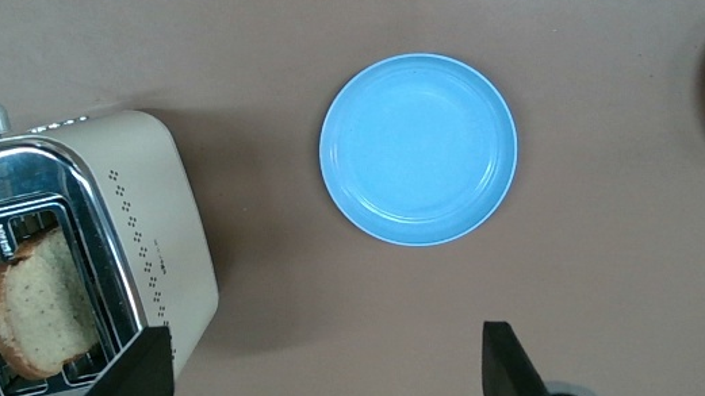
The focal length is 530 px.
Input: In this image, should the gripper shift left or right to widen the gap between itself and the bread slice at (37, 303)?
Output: right
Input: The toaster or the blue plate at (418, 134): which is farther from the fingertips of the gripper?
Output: blue plate
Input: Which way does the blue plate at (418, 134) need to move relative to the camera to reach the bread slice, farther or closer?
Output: closer
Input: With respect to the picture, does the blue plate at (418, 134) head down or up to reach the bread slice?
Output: down
